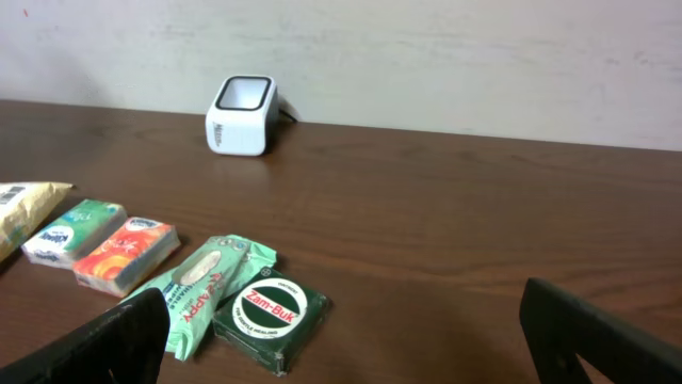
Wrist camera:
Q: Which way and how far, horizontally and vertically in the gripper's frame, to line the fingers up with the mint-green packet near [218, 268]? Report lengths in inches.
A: 3.9 in left, then 4.1 in down
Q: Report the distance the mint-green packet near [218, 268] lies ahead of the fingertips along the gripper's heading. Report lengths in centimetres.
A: 15.8 cm
